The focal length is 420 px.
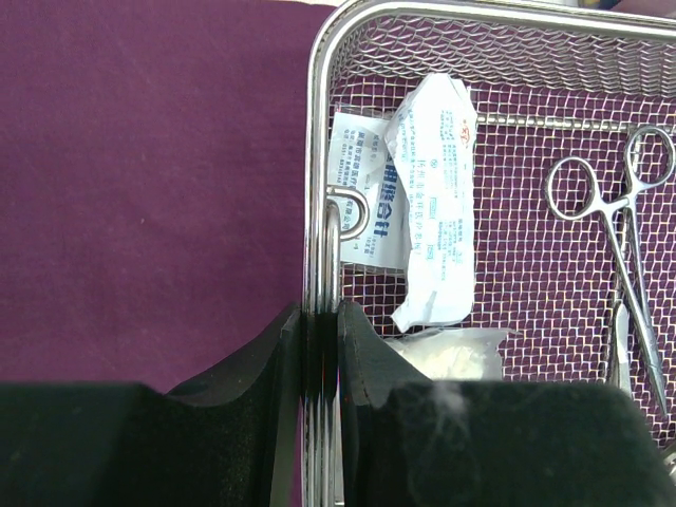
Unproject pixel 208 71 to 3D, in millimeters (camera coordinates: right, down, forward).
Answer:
(-57, -80, 175)

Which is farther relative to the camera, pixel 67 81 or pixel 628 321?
pixel 628 321

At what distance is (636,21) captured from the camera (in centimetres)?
13.1

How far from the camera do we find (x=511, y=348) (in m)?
0.211

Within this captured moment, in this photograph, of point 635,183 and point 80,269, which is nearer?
point 80,269

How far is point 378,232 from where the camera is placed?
186mm

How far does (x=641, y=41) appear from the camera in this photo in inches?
5.71

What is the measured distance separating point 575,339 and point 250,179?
184 millimetres

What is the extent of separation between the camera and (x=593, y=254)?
21.0 centimetres

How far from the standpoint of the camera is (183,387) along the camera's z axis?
73mm

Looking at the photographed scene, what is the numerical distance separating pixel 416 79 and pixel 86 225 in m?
0.157

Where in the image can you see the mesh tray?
(315, 158)

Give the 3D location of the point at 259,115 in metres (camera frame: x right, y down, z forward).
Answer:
(-0.036, -0.063, 0.181)

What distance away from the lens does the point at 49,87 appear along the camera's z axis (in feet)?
0.550

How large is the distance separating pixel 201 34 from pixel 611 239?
216 millimetres

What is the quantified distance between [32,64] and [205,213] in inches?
3.50

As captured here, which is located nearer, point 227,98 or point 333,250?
point 333,250

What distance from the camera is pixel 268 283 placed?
0.631 ft
